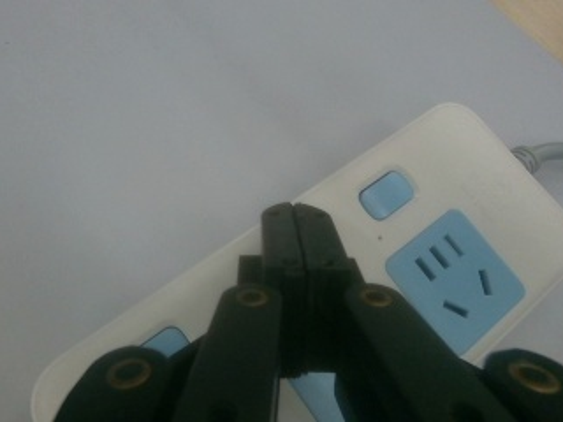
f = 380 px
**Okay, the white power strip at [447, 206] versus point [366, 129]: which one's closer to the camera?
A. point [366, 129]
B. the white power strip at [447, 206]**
B.

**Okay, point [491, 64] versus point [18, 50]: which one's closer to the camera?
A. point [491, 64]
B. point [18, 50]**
B.

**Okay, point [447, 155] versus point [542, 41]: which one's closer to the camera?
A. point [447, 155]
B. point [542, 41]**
A.

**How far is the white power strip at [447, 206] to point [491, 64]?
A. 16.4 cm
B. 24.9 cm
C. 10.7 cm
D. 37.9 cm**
C.

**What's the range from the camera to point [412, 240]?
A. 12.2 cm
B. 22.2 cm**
A.

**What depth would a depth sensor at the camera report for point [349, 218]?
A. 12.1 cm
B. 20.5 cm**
A.

